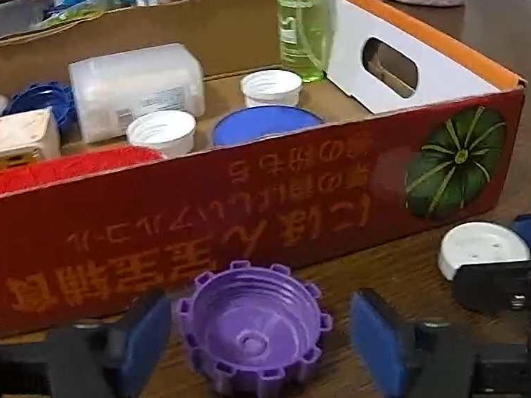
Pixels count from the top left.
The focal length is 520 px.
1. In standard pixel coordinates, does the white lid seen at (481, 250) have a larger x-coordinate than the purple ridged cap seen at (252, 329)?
Yes.
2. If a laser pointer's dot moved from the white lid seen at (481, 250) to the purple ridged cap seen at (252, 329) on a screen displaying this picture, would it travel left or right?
Left.
